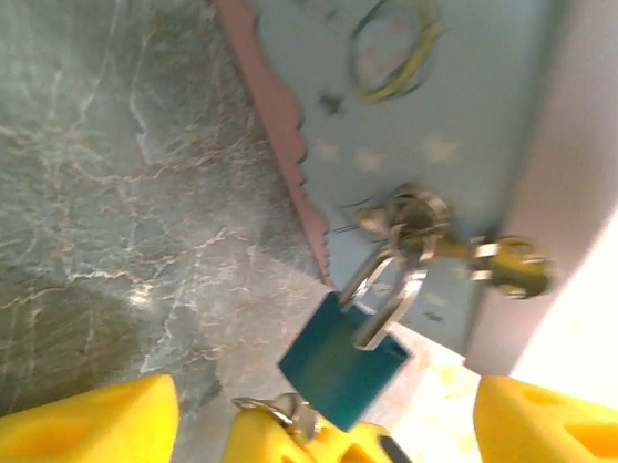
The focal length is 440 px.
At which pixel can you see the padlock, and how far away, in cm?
(341, 361), 10.4 cm

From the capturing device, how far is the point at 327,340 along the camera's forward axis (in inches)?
4.14

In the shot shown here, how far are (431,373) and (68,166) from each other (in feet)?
2.131

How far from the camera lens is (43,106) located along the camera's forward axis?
0.210 ft

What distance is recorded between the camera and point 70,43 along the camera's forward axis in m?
0.064

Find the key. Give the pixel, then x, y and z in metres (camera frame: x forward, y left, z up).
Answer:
[286, 413], at (0.113, 0.006, -0.047)

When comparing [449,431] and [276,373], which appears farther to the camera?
[449,431]

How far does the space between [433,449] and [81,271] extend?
643mm

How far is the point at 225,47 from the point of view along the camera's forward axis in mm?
87

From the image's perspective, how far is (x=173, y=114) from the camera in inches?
3.29

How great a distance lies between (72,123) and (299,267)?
94 millimetres

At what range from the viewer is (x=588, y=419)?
0.070 metres

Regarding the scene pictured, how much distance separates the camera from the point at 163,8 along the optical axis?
73mm

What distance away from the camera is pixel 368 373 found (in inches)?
4.01

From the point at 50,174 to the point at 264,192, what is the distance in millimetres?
56

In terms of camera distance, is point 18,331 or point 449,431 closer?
point 18,331

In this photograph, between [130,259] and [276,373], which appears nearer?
[130,259]

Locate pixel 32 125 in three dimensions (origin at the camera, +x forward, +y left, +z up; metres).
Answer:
(0.064, 0.040, 0.015)

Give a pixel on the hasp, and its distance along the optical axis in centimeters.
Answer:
(413, 218), 9.1 centimeters

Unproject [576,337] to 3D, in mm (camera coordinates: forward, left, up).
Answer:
(588, -370, -146)
